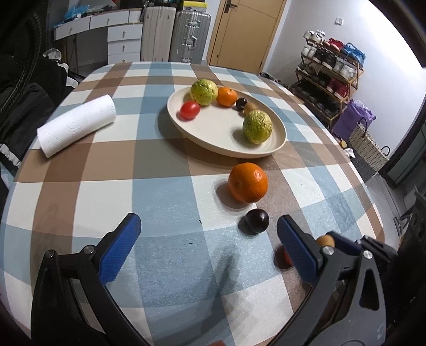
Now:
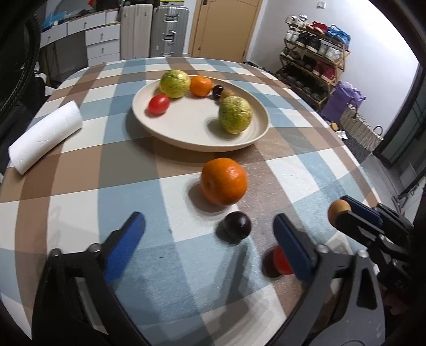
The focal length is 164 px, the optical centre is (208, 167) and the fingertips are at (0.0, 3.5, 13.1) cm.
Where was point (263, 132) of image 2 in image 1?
[281, 145]
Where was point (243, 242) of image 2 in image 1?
[260, 236]
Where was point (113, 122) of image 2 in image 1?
[145, 120]
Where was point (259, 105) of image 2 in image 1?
[278, 120]
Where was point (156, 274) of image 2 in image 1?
[185, 258]
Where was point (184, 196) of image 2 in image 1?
[213, 192]
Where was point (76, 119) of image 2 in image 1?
[110, 113]
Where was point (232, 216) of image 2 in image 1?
[254, 212]
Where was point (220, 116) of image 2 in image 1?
[245, 127]
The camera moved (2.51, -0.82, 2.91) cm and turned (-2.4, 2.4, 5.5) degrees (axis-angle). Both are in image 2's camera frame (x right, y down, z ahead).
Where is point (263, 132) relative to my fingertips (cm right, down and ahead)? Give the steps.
Match in image 1: (281, 145)
Lens distortion: small
Corrected for the turn = (281, 145) rotated by (2.4, -2.4, -5.5) degrees = (271, 132)
Parallax in x = 271 - 263 = 8 px, too small to triangulate
Depth by eye ≈ 22.6 cm
Right of the camera ≈ 8.0 cm
Down from the camera ≈ -5.1 cm
From the fingertips = (right, down, depth) - fingertips = (8.0, -5.1, 22.6) - (0.0, 3.5, 13.1) = (8.0, -8.6, 9.5) cm
Between the fingers? no
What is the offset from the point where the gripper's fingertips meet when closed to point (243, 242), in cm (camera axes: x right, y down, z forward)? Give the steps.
Match in image 1: (260, 236)
Lens distortion: large, but it has little effect on this depth
Corrected for the turn = (260, 236) rotated by (2.4, -2.4, -5.5) degrees = (258, 222)
Parallax in y = 222 - 242 = -20 px
Pixels from centre = 222 - 167 = 55 px
Depth = (focal length · move down - pixels from centre · move ahead) / parallax = (164 · (-0.82) - 55 · 2.91) / (-20) = (-134.48 - 160.05) / (-20) = -294.53 / (-20) = 14.7 cm
Right of the camera ≈ 3.4 cm
Down from the camera ≈ 7.4 cm
From the fingertips = (right, down, depth) - fingertips = (3.4, 7.4, 14.7) - (0.0, 3.5, 13.1) = (3.4, 3.9, 1.6) cm
Between the fingers? no
